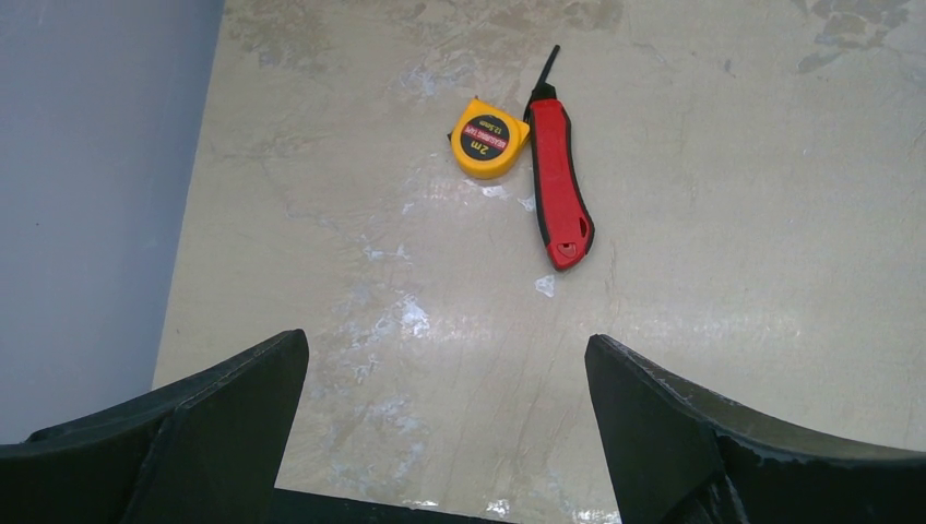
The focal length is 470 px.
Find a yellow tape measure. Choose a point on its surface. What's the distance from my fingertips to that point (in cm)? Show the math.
Where the fingertips would meet: at (445, 342), depth ≈ 14.8 cm
Yellow tape measure: at (490, 133), depth ≈ 38.3 cm
Ahead = object depth - fingertip depth = 38.3 - 14.8 = 23.5 cm
Right of the fingertips ≈ 2.5 cm
Down from the fingertips ≈ -13.1 cm
Distance = √(ahead² + right² + down²) = √(23.5² + 2.5² + (-13.1)²) = 27.0 cm
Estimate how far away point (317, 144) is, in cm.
43.0
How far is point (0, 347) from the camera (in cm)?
32.1
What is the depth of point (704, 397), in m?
0.092
